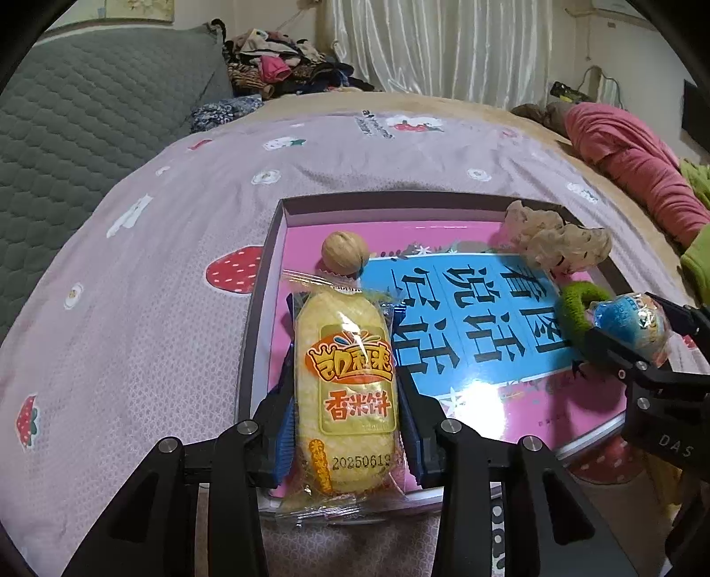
larger camera distance point (477,85) or the walnut = point (477,85)
yellow rice cracker packet in view = yes
the pink strawberry-print sheet at (133,266) depth from viewpoint = 8.3 in
point (360,426) ↔ point (565,290) distance = 7.3 in
point (309,159) depth value = 13.0 in
shallow box in view = yes
